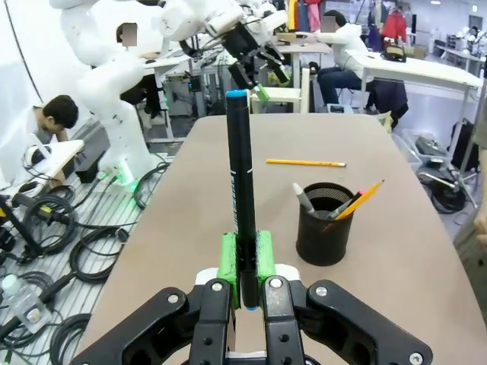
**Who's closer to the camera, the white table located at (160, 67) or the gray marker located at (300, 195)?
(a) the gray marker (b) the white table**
a

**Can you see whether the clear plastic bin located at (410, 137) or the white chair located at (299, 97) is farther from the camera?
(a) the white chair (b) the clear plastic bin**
b

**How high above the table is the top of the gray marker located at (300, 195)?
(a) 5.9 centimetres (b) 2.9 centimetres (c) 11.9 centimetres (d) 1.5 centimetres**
c

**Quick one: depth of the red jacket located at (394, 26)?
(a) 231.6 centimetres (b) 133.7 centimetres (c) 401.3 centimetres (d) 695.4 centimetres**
c

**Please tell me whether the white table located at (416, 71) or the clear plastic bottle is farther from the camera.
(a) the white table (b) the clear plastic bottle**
a

